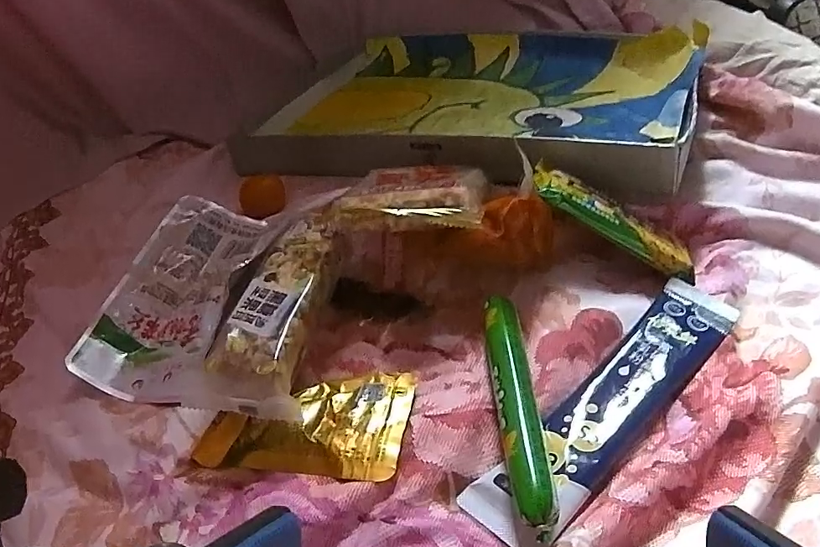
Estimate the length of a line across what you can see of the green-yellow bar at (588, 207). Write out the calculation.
Real size ≈ 10.8 cm
Edges: (531, 173), (692, 270)
Apparent size = √((692 − 531)² + (270 − 173)²) = 188 px
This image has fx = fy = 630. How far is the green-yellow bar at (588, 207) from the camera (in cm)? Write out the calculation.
Depth = focal length × real size ÷ apparent size = 630 × 10.8 ÷ 188 = 36.2 cm
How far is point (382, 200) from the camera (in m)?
0.314
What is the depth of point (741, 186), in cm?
40.8
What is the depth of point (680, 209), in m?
0.383
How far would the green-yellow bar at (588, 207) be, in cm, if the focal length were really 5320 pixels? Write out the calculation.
Depth = focal length × real size ÷ apparent size = 5320 × 10.8 ÷ 188 = 305.6 cm
